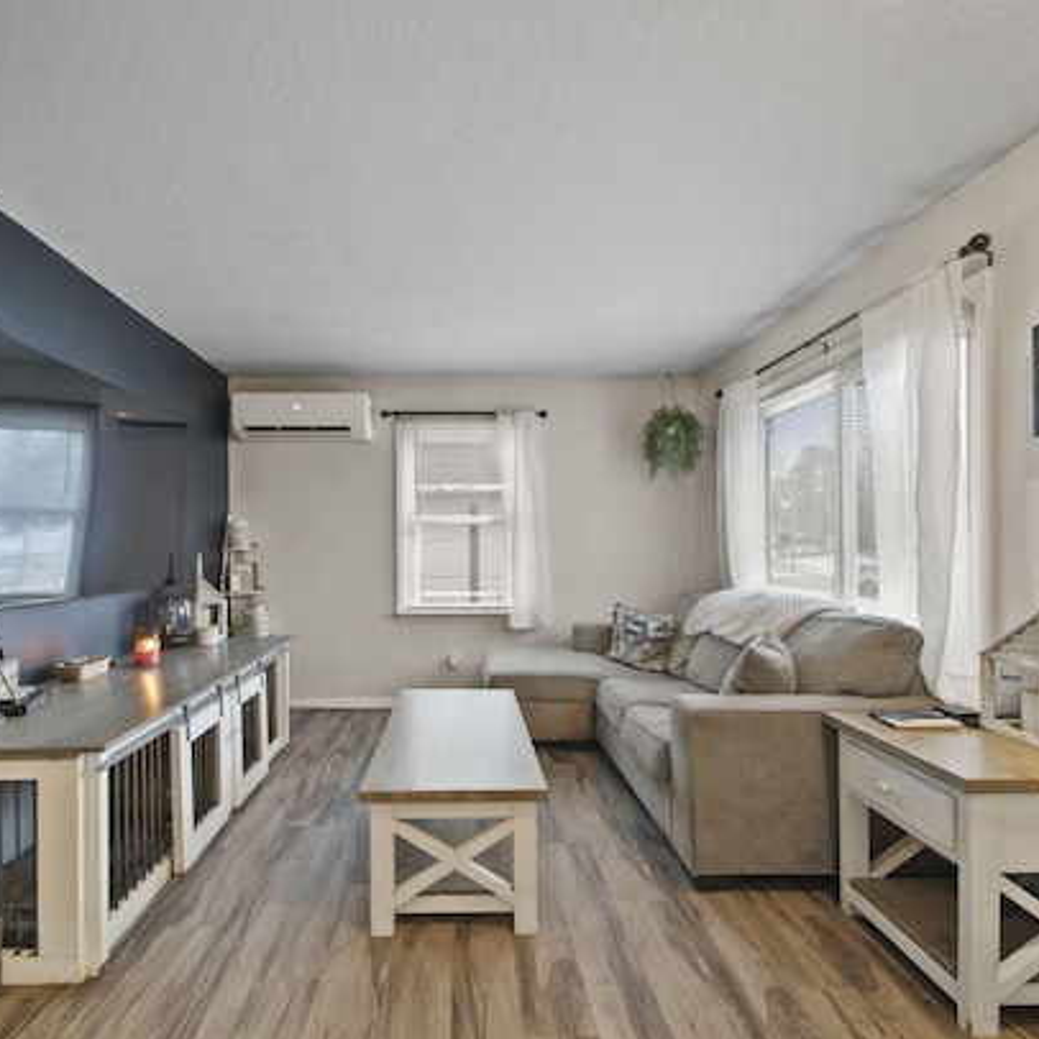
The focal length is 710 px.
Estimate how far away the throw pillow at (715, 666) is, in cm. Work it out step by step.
Edge pixels: (722, 639), (697, 686)
Physical size ≈ 28.2 cm
Apparent size = √((722 − 697)² + (686 − 639)²) = 53 px
Depth = focal length × physical size ÷ apparent size = 710 × 28.2 ÷ 53 = 377.8 cm
